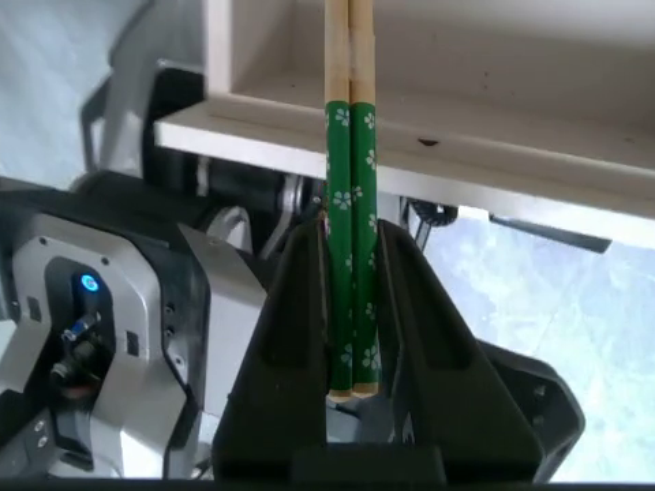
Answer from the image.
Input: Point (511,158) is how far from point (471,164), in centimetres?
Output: 2.2 centimetres.
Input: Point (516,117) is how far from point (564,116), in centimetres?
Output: 5.1 centimetres.
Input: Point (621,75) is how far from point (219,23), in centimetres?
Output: 28.8 centimetres.
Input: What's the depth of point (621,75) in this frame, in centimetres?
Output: 32.8 centimetres.
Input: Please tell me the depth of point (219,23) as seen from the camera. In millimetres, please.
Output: 257 millimetres.
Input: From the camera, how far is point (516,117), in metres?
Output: 0.323 metres.
